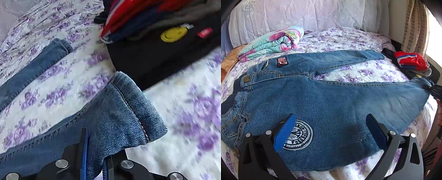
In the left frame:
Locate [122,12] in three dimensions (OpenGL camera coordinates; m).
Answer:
(0.023, 0.131, -0.252)

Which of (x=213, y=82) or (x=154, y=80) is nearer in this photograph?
(x=213, y=82)

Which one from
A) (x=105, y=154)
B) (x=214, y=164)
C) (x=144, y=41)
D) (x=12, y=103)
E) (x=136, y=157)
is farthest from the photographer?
(x=12, y=103)

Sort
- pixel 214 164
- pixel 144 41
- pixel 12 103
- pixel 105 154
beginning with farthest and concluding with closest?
pixel 12 103
pixel 144 41
pixel 214 164
pixel 105 154

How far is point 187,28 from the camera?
20.7cm

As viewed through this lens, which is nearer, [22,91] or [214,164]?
[214,164]

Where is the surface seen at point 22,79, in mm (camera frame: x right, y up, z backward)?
(-220, 29, -356)

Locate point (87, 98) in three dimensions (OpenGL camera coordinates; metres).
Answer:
(-0.036, -0.013, -0.246)

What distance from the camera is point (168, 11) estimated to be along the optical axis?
0.220 m

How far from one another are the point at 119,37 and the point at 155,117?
0.202 metres

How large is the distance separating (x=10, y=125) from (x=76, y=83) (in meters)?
0.160

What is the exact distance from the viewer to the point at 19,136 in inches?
9.20

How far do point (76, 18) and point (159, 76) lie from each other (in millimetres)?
498

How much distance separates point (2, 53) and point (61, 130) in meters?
0.691

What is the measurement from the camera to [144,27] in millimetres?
255

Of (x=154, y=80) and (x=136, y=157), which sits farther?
(x=154, y=80)

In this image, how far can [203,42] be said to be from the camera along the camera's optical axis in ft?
0.639

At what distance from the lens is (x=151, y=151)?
0.152m

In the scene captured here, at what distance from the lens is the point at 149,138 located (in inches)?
4.73

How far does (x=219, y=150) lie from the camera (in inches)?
4.80

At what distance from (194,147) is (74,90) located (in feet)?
0.685

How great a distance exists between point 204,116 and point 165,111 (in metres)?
0.048

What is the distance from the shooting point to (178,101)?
0.180 m
